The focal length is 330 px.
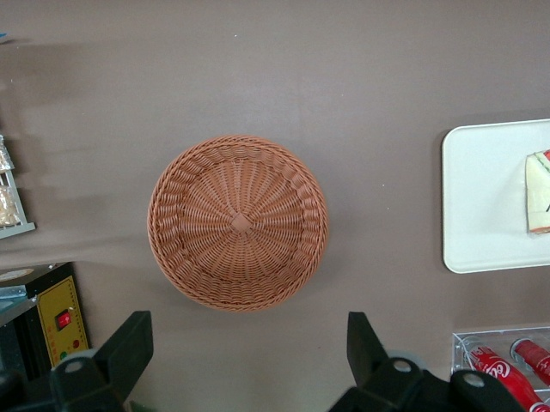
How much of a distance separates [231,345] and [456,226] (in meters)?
0.472

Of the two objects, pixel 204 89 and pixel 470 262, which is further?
pixel 470 262

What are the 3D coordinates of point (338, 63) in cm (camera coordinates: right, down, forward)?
(10.2, -24.7, 55.8)

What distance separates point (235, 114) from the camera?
0.567 metres

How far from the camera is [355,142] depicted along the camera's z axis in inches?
22.75

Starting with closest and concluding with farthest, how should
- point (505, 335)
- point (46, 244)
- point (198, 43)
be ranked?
point (198, 43) < point (46, 244) < point (505, 335)

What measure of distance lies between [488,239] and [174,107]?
23.88 inches

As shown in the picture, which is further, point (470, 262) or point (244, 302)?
point (470, 262)

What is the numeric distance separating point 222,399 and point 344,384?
9.45 inches

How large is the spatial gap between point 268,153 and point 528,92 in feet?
1.516

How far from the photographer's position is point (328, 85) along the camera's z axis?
56.3cm

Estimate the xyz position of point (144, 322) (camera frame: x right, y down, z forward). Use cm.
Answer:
(-5.6, 4.8, 14.1)

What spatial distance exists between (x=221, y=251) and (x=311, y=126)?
10.55 inches

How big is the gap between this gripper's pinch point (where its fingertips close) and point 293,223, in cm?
42.2

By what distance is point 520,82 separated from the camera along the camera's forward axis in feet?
1.864

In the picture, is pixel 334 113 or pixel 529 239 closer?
pixel 334 113

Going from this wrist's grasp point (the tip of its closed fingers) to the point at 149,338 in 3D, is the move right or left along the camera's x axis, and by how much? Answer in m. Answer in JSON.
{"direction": "left", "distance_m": 0.045}

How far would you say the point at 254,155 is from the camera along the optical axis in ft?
1.813

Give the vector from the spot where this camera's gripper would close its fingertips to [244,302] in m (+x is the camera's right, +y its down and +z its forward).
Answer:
(-0.043, 0.103, 0.399)

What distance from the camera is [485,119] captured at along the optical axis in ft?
1.891

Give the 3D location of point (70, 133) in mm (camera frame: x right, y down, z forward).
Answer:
(-355, -132, 567)

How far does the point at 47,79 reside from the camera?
553 millimetres

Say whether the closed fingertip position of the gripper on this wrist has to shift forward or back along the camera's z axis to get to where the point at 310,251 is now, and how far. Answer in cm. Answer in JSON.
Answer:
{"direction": "forward", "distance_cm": 39.5}

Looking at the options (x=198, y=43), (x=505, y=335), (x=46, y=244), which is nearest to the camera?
(x=198, y=43)

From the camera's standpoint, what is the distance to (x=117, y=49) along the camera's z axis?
0.548 metres

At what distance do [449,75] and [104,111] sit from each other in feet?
1.937

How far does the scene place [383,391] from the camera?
91 mm
